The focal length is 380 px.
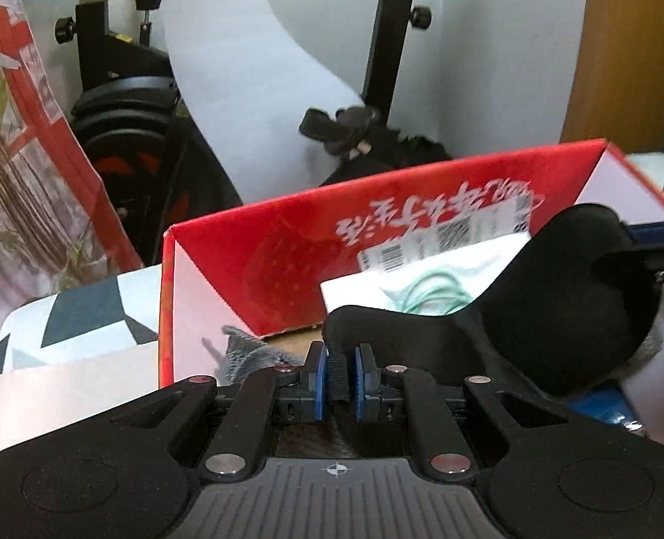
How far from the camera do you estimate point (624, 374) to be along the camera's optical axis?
17.6cm

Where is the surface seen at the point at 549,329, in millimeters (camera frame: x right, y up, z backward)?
(118, -33, -183)

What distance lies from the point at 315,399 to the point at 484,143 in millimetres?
1003

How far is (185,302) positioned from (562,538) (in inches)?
7.17

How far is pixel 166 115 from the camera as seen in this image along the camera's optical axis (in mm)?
662

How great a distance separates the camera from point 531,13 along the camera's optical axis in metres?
0.556

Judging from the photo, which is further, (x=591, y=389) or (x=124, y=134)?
(x=124, y=134)

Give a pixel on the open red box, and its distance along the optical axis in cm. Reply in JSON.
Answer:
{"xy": [263, 268], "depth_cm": 22.8}

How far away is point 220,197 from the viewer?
2.642 ft

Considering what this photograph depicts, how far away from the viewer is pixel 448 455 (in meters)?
0.062

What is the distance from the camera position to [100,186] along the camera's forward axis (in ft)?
2.029

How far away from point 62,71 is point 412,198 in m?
0.767

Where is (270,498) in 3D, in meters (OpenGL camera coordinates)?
(-0.010, -0.036, -0.053)

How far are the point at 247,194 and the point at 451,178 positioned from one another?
522mm

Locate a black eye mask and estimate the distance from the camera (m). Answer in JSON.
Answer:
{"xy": [565, 294], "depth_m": 0.177}

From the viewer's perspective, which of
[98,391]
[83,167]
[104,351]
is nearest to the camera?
[98,391]

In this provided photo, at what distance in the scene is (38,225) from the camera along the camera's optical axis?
43.1 cm

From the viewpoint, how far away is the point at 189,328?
17.6 centimetres

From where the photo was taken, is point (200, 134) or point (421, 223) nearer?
point (421, 223)
